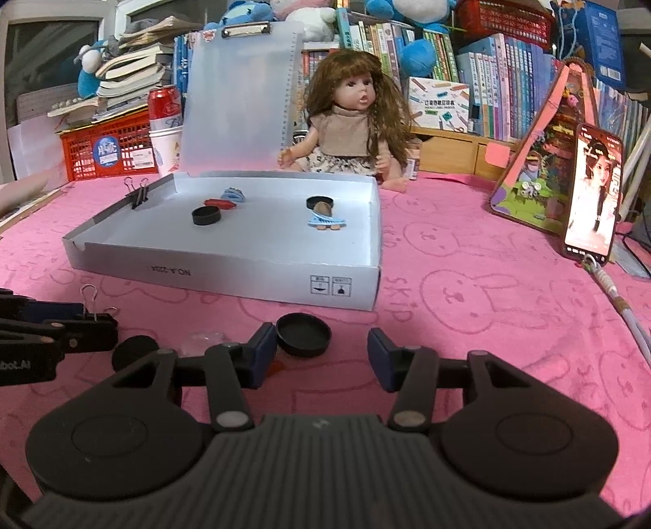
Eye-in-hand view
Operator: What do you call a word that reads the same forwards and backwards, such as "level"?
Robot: A palindrome
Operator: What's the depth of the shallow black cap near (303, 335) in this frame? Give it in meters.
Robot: I'd say 0.170 m.
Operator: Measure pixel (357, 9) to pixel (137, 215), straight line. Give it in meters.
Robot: I get 0.592 m.
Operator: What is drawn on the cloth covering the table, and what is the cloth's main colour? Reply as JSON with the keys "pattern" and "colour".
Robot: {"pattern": "outlined cartoon animals", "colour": "pink"}
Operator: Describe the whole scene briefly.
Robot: An open, shallow white box holding a few small items sits on a table, with a long-haired doll seated behind it. Books, plush toys and red baskets fill the background, and a lit phone leans on the right. Black gripper parts show along the bottom and left edges.
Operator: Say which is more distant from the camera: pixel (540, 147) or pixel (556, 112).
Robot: Pixel (540, 147), it's more distant.
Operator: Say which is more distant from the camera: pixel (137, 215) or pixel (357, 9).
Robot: That's pixel (357, 9).
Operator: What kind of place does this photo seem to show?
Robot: A cluttered desk with bookshelves behind it
